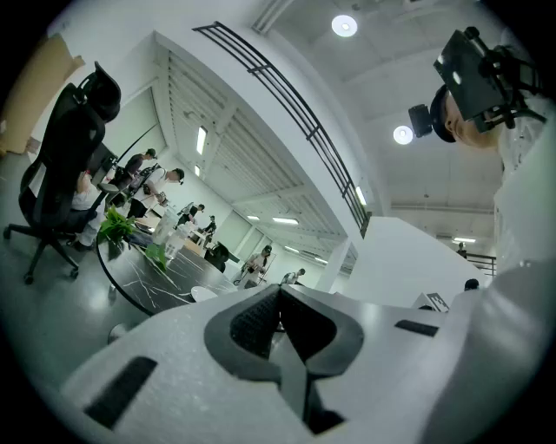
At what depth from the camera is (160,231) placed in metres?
0.54

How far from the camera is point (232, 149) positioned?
2.78 meters

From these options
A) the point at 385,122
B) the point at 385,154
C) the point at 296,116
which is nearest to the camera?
the point at 296,116

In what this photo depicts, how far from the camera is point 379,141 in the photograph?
9.219ft

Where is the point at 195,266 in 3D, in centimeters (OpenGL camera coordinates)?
(-49.6, -27.2, -68.4)

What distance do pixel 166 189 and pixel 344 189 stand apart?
6338 mm

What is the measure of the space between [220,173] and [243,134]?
2393 millimetres

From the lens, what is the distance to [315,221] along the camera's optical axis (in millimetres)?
3546

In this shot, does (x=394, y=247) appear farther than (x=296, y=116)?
Yes

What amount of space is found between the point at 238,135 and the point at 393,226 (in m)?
4.46

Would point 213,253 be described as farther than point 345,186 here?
No

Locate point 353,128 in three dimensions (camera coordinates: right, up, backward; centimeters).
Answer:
(205.5, 257.7, -290.2)

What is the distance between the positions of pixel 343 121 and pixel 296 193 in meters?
2.50

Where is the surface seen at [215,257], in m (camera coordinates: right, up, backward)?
(-0.754, -0.424, -1.429)

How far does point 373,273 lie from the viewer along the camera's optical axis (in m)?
2.68

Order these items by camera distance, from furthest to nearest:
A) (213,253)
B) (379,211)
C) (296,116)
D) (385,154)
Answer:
1. (379,211)
2. (385,154)
3. (296,116)
4. (213,253)

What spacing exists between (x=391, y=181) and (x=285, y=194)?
148.76 inches

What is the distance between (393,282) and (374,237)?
1343 mm

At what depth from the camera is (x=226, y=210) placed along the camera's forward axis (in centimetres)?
575.9

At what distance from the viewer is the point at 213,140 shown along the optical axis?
2768mm

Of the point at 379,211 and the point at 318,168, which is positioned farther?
the point at 379,211

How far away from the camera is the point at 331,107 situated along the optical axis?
8.669 ft

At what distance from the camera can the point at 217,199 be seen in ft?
18.15
